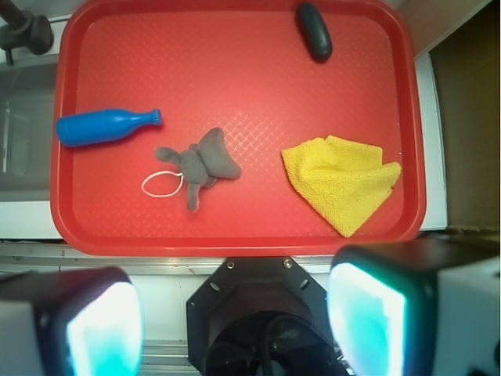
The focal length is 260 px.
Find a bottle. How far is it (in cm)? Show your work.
Location: (105, 125)
Endpoints: (57, 134), (160, 116)
Span in the image = sqrt((160 - 57)^2 + (134 - 116)^2) = 105 px
Real span ≈ 11.2 cm
Distance = focal length * real span / span in the image = 260 * 11.2 / 105 = 27.7 cm
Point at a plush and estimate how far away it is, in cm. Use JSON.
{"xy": [206, 162], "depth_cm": 25.9}
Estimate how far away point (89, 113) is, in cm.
26.5
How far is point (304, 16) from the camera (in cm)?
28.3
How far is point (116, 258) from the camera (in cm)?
28.0
